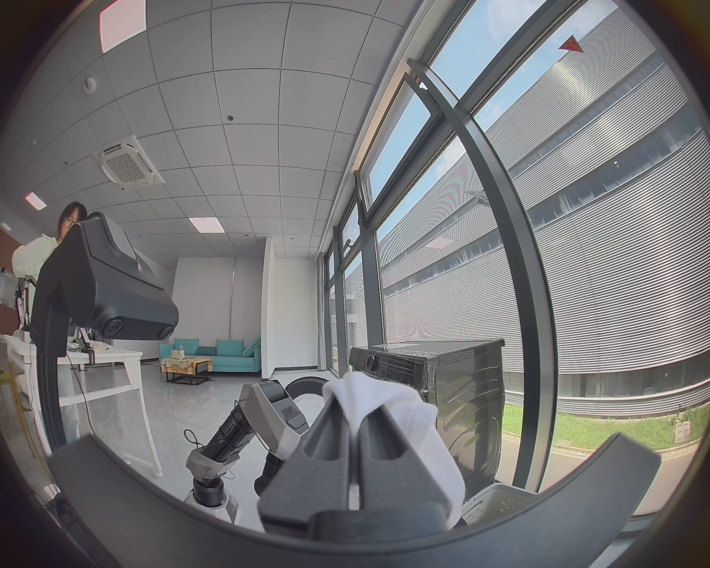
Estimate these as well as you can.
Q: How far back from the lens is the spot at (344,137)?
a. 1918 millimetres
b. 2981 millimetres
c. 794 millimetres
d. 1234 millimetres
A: a.
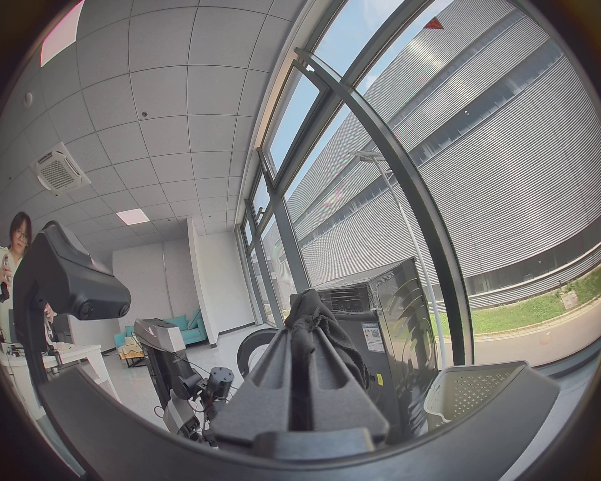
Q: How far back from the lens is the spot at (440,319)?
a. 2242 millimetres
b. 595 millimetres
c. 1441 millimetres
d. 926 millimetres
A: b.
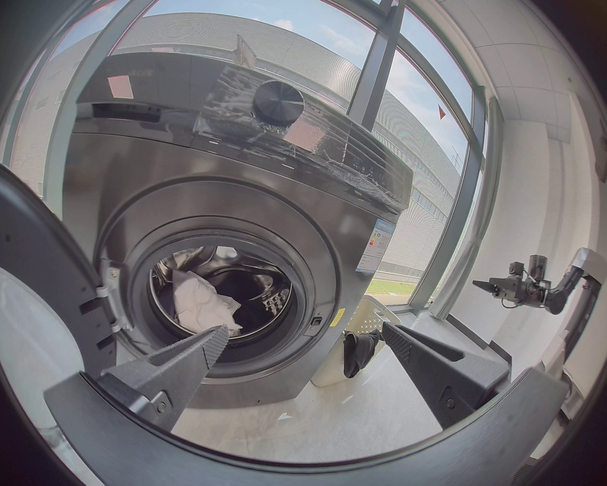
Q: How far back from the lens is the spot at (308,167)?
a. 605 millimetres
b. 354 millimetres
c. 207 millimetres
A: c.
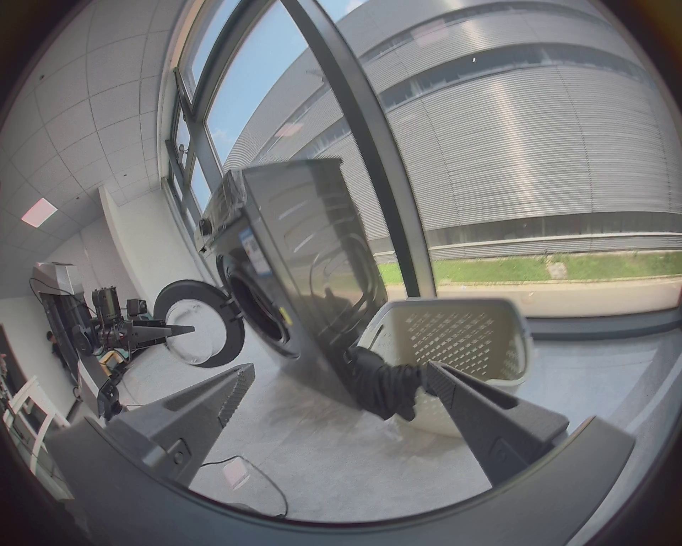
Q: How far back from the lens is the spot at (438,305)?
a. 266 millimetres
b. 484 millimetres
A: b.
